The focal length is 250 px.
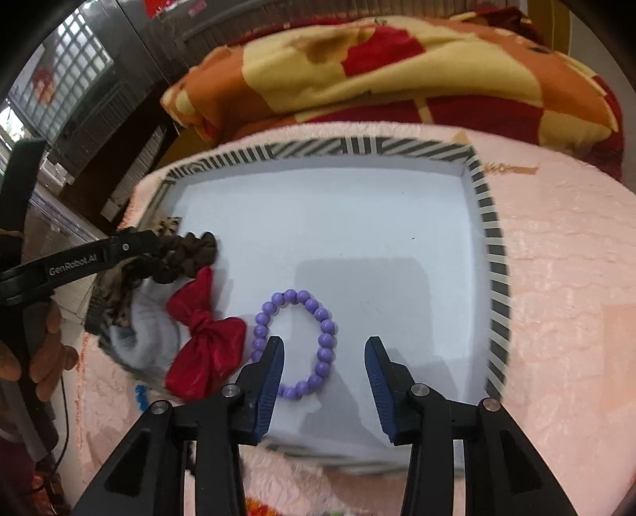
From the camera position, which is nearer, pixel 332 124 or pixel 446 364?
pixel 446 364

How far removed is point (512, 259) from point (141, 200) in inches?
17.71

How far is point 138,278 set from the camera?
17.3cm

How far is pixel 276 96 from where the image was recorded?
0.651ft

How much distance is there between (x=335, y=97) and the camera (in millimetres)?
193

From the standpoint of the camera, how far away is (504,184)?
165mm

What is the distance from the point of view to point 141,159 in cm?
38.5

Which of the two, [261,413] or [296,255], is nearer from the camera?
[261,413]

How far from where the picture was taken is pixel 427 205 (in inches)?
6.90

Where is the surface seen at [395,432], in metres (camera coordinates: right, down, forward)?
(0.023, 0.047, 0.063)

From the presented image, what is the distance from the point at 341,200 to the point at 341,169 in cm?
3.8

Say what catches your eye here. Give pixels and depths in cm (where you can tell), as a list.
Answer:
- brown leopard-print bow scrunchie (186, 254): 19.4 cm
- pink mat (564, 301)
- red bow (202, 337): 15.5 cm
- purple bead bracelet (294, 341)
- blue bead string (139, 392)
- white fluffy scrunchie (146, 337): 14.7 cm

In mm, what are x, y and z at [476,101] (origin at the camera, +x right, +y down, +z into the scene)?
(152, -176, 153)

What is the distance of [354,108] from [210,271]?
0.214m

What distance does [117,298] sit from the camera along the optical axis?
0.465 feet

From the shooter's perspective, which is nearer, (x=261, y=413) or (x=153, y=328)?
(x=261, y=413)

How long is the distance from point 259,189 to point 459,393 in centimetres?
23.9

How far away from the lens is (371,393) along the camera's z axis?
0.137m
